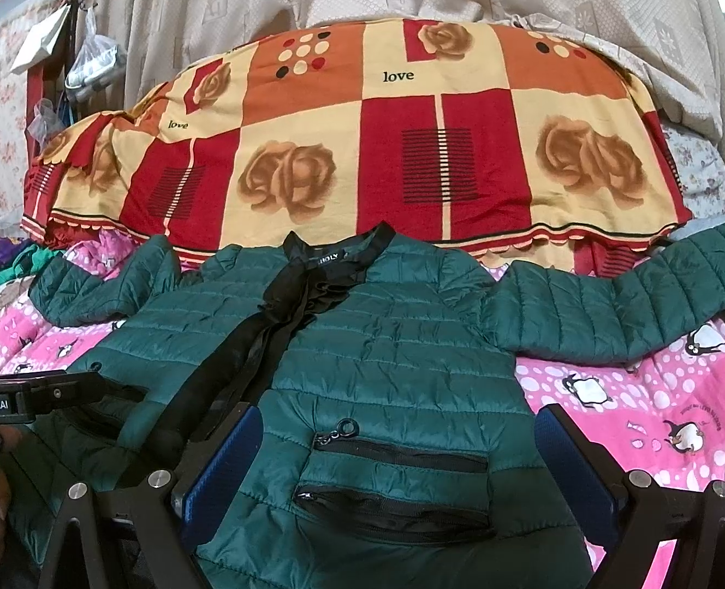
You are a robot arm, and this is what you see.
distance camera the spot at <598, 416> 231 millimeters
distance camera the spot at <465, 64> 493 millimeters
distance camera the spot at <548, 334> 300 millimeters
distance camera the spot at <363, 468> 186 millimeters
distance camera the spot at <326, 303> 384 millimeters
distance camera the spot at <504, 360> 283 millimeters
